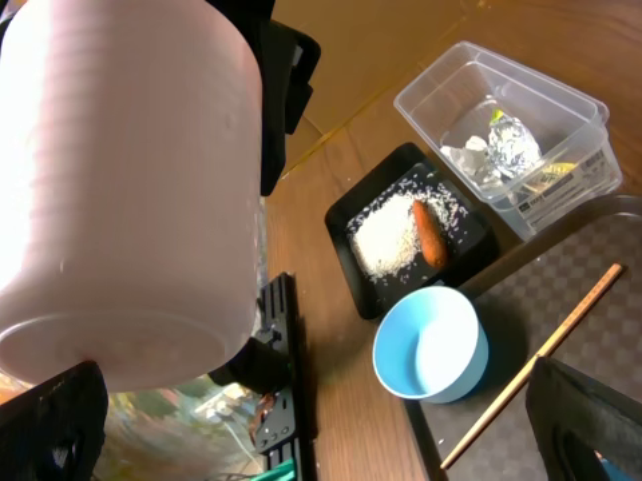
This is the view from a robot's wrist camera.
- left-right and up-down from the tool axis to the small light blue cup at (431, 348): Right by 0.134 meters; down by 0.234 meters.
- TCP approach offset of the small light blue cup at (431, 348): 0.309 meters.
